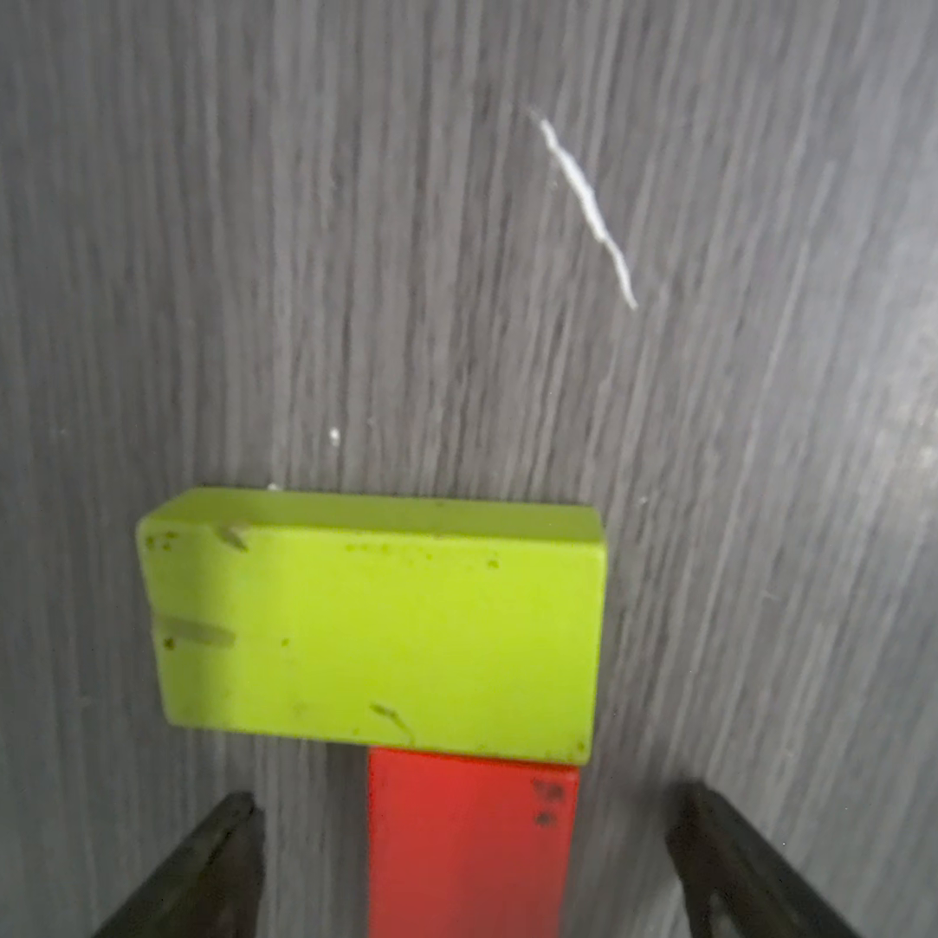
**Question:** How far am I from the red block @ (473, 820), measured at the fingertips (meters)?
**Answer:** 0.016 meters

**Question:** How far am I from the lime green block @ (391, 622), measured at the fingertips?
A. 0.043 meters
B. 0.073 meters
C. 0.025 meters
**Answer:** A

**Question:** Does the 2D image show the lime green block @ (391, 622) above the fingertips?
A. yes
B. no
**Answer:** A

